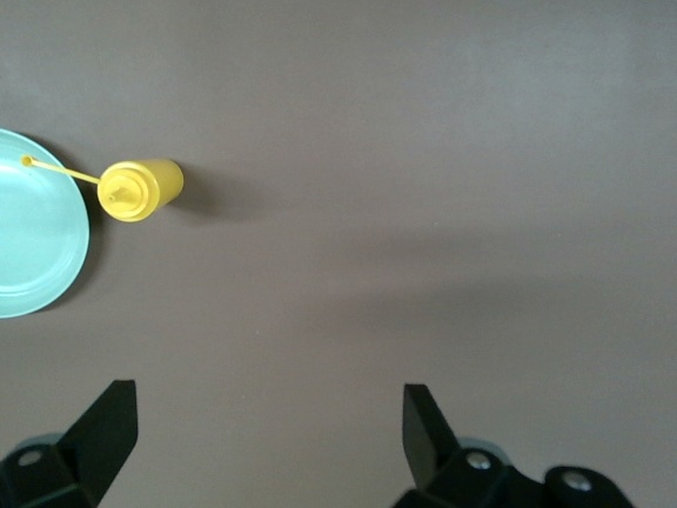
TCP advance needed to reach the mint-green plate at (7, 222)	32.2cm.
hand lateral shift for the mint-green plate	30.0cm to the left.
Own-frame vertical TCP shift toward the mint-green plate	Up.
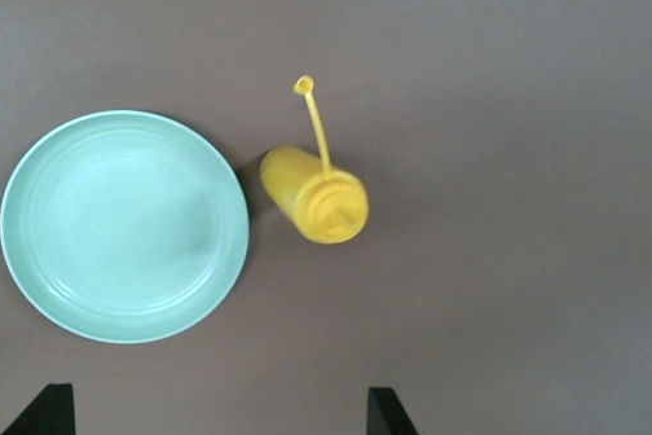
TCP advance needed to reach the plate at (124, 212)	26.9cm.
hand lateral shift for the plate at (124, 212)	10.1cm to the left.
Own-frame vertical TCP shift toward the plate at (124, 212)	Up.
